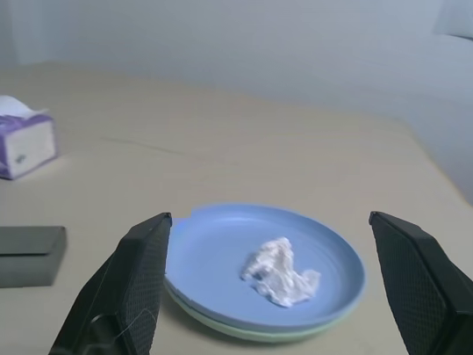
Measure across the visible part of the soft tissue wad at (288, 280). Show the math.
Physical size ≈ 6.6 cm
Endpoints: (257, 251), (308, 298)
Size in pixels = √((308 - 257)² + (298 - 251)²) = 69 px
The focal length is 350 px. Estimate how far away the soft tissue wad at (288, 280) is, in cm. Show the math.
Distance = focal length · physical size / size in pixels = 350 · 6.6 / 69 = 33.5 cm
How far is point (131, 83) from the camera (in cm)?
104.7
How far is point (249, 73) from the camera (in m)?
1.154
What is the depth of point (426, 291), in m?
0.089
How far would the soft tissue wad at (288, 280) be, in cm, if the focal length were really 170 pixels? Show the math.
Distance = focal length · physical size / size in pixels = 170 · 6.6 / 69 = 16.3 cm
